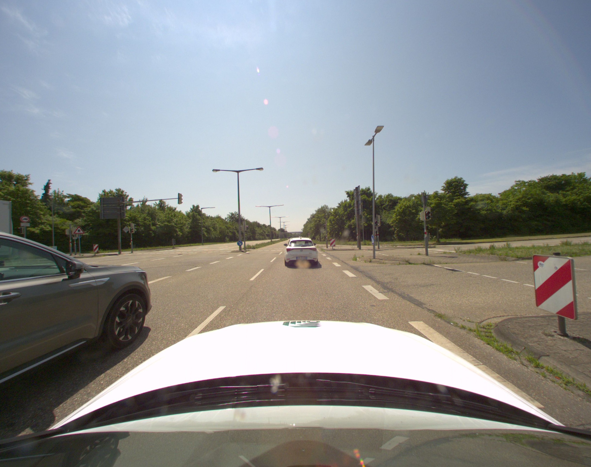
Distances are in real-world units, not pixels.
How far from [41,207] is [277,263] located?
142ft

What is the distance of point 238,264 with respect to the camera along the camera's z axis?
505 inches

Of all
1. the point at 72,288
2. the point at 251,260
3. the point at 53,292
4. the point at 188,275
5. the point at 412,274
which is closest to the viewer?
the point at 53,292

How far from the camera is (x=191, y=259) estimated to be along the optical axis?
16653 millimetres

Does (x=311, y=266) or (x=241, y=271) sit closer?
(x=241, y=271)

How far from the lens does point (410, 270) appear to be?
907 centimetres

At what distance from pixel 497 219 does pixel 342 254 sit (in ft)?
128

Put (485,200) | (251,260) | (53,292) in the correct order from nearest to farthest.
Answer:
(53,292) < (251,260) < (485,200)

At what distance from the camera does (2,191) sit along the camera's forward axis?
32280mm

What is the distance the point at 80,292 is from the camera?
2.56 m

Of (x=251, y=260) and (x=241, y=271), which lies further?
(x=251, y=260)

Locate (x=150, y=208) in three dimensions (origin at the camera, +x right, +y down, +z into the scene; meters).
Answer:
(-30.57, -5.10, 48.46)

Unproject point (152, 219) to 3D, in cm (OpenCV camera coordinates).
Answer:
(-3046, -300, 4898)

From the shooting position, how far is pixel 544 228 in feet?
130

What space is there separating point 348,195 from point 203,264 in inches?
1636

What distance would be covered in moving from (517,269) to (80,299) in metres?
12.4

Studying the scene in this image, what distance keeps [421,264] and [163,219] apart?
50.3 metres

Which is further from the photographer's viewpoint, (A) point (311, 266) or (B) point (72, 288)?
(A) point (311, 266)

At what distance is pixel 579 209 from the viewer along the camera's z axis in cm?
3986

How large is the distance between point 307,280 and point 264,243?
33.2m

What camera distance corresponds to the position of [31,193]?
33701mm

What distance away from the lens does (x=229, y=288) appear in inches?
267

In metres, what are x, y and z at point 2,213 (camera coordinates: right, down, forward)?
(-14.48, -0.98, 11.45)
